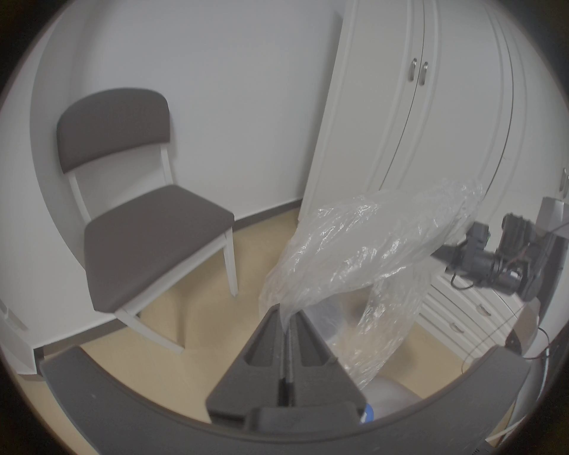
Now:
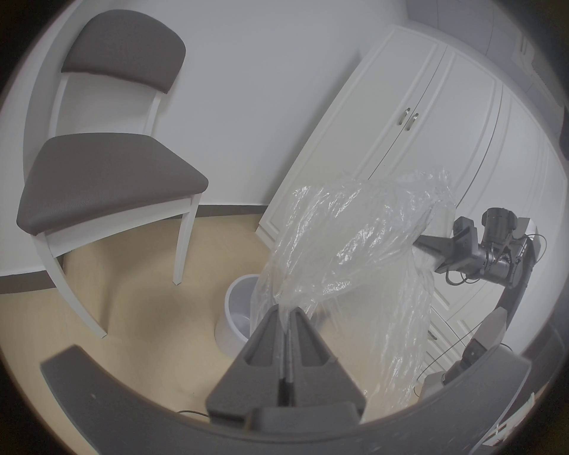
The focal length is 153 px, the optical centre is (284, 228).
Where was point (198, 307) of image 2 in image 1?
[256, 311]
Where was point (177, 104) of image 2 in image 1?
[184, 144]
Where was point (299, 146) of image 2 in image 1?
[316, 130]
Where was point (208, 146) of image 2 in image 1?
[227, 167]
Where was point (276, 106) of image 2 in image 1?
[276, 103]
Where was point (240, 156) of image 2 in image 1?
[261, 164]
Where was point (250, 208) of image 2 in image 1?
[287, 206]
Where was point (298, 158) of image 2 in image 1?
[317, 147]
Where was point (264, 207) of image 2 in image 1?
[299, 201]
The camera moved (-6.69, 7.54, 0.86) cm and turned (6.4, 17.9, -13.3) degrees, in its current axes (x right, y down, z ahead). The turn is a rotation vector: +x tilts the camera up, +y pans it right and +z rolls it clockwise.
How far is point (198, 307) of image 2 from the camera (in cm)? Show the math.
Match in image 1: (256, 311)
Lens distortion: too large to triangulate
Depth by eye ~ 48.5 cm
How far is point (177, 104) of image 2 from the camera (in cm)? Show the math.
Match in image 1: (184, 144)
Lens distortion: too large to triangulate
Depth by eye ~ 40.3 cm
